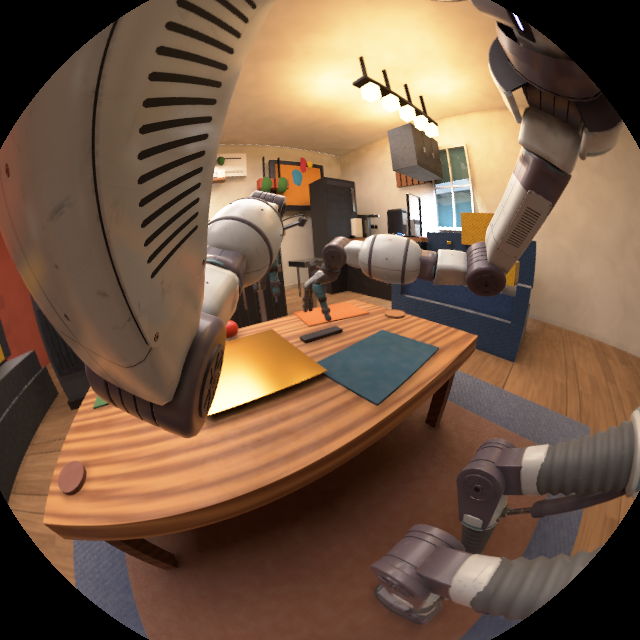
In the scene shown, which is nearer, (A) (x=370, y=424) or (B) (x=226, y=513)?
(B) (x=226, y=513)

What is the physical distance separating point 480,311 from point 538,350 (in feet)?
2.610

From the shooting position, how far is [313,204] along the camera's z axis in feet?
10.974

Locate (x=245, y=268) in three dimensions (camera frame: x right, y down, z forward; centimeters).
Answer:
(-11.2, -7.7, 30.9)

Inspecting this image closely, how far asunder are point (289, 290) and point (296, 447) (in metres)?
3.924

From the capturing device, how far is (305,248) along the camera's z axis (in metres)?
4.317

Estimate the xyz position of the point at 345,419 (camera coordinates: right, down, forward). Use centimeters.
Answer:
(5.4, 21.1, 42.9)

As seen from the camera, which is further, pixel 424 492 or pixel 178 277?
pixel 424 492

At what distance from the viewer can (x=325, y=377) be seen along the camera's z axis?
0.584m

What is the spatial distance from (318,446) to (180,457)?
284 mm

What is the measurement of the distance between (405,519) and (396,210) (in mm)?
3886

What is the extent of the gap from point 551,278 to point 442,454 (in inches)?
109.45

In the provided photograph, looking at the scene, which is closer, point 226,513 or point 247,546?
point 226,513

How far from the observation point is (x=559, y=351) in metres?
1.168

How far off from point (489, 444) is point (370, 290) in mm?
3132

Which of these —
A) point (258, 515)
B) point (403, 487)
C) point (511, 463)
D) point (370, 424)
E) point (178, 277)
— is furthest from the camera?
point (403, 487)

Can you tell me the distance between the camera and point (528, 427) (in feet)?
2.180

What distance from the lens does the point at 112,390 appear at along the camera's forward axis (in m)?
0.105

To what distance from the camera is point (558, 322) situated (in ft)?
5.257

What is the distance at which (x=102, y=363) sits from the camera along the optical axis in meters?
0.070

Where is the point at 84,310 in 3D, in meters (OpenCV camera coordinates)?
(-0.070, -0.003, 0.038)

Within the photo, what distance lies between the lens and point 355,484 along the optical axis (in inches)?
25.96

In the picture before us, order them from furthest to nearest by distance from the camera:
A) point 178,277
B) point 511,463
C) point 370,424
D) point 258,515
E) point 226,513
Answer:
point 258,515, point 370,424, point 226,513, point 511,463, point 178,277
